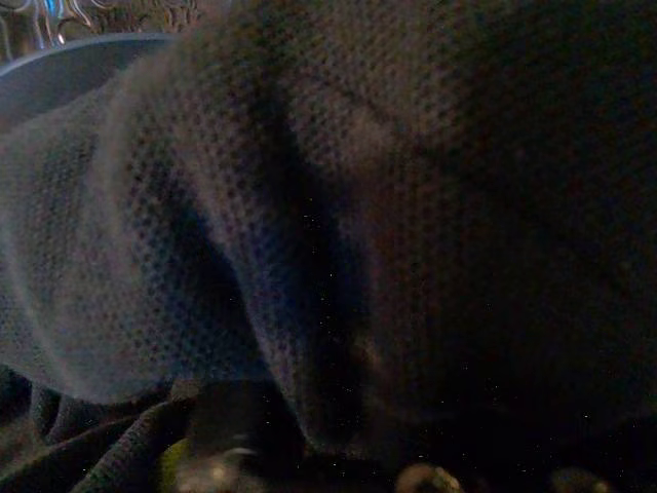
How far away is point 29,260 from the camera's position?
62mm

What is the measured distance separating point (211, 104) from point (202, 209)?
0.044 feet

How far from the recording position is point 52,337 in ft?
0.209

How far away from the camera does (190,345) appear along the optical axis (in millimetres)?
58

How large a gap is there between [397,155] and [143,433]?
0.069 metres

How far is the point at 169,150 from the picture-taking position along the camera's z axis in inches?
1.99

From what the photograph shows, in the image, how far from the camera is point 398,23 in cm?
5.3

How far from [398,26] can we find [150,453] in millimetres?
82

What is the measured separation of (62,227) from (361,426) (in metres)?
0.053

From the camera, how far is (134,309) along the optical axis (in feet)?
0.181

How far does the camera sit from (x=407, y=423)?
0.061 metres

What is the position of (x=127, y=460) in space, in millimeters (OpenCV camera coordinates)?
(-36, 39, 74)

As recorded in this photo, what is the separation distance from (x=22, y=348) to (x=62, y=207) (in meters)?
0.028

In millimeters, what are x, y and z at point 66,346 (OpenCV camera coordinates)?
(-40, 16, 63)

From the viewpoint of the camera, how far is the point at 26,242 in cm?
6.1

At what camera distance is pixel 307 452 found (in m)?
0.060

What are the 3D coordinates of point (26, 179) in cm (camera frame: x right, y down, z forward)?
(-4.4, -0.9, 6.0)
